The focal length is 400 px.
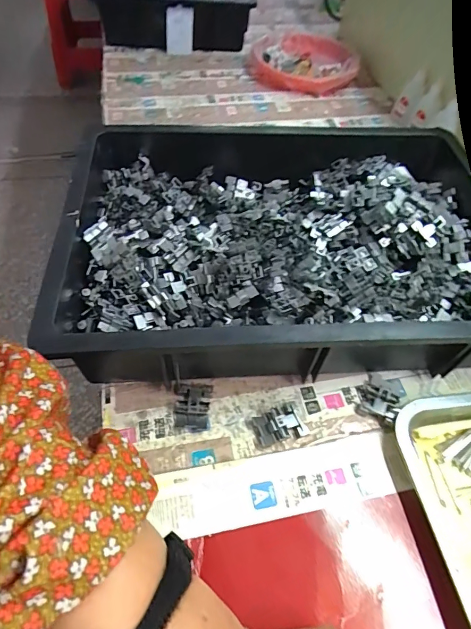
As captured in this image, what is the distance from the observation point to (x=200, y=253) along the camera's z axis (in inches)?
15.96

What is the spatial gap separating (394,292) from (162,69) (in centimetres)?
67.0

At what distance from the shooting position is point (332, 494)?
32.5cm

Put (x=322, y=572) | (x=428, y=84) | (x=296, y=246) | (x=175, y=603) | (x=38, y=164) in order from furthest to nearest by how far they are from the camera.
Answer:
(x=38, y=164) → (x=428, y=84) → (x=296, y=246) → (x=322, y=572) → (x=175, y=603)

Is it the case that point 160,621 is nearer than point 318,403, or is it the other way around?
point 160,621

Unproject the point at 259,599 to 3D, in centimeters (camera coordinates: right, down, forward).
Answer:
(1.7, 20.2, 28.4)

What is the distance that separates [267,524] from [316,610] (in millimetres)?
61

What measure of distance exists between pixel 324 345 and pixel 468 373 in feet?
0.632

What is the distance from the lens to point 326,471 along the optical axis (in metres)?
0.336

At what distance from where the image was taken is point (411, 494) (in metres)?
0.328

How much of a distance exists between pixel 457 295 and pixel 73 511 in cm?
40.2

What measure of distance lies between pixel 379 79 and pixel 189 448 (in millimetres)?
805

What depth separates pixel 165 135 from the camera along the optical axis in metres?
0.494

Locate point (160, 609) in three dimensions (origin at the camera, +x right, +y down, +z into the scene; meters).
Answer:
(-0.037, 0.147, 0.201)

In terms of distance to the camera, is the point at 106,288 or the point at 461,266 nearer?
the point at 106,288

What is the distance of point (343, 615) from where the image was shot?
275 mm

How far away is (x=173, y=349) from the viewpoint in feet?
0.989

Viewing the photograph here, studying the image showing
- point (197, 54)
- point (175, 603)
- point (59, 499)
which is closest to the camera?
point (59, 499)

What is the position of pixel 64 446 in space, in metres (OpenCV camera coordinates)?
(-0.092, 0.071, 0.215)

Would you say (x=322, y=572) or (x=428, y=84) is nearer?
(x=322, y=572)

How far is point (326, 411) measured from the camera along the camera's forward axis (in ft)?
1.224

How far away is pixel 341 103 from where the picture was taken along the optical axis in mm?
736

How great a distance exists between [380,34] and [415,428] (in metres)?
0.847
